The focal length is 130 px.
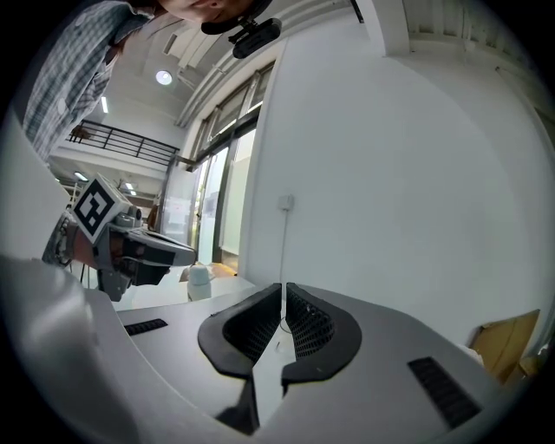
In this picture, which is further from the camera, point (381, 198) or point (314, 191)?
point (314, 191)

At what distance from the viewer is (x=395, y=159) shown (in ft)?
1.40

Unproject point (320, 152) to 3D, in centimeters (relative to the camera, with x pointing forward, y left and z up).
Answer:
(64.3, -20.8, 36.4)

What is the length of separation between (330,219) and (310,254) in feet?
0.64

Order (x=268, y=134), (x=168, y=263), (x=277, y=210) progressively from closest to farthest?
1. (x=168, y=263)
2. (x=277, y=210)
3. (x=268, y=134)

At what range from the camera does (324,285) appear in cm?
55.4

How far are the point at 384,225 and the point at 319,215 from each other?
0.944 feet

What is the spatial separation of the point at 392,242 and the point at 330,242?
0.26 metres

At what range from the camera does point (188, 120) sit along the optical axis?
143.08 inches

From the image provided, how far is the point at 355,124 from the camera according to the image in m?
0.53

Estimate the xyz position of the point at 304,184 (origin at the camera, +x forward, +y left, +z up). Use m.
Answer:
(0.682, -0.124, 0.192)

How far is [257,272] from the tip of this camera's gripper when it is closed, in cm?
77.9

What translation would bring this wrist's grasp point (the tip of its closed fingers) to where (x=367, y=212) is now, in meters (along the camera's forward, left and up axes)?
(0.383, -0.363, 0.083)

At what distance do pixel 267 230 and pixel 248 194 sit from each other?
1.021 ft

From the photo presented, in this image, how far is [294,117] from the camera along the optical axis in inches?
30.45

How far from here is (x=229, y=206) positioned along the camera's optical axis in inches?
66.43

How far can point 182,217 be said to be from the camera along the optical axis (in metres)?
2.54

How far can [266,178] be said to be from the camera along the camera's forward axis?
0.86 m

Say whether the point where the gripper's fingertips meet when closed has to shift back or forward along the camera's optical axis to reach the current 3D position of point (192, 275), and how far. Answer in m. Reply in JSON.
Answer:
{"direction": "forward", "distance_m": 0.244}

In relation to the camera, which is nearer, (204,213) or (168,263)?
(168,263)

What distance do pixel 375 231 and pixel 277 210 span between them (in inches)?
20.21

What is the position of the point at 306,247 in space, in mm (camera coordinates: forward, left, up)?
(637, -124, -137)

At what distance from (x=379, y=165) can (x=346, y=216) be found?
273 millimetres

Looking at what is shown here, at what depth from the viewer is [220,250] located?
1692mm

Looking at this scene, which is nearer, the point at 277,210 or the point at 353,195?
the point at 353,195

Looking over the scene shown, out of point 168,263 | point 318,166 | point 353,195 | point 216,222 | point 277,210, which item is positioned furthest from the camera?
point 216,222

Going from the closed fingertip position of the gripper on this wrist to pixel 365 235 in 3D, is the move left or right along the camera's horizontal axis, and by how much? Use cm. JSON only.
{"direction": "right", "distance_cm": 35.0}
